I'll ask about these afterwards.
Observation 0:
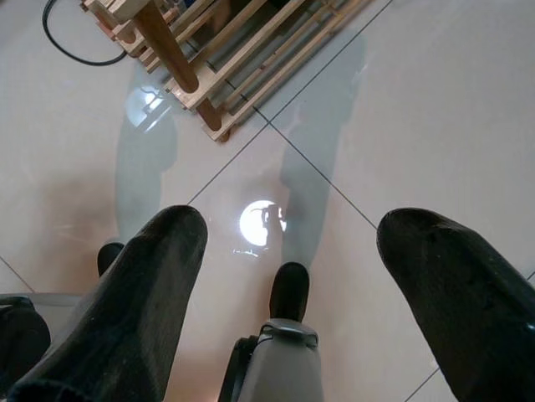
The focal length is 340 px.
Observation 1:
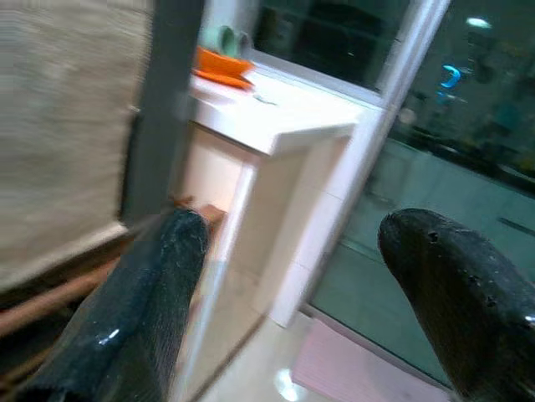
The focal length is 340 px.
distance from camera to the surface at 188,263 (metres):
0.085
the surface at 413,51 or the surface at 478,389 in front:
surface at 478,389
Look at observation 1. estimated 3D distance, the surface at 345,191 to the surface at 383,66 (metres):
0.368
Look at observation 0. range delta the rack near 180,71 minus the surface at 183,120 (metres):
-0.318
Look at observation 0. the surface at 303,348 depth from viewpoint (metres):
0.304
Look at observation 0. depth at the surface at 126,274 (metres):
0.063
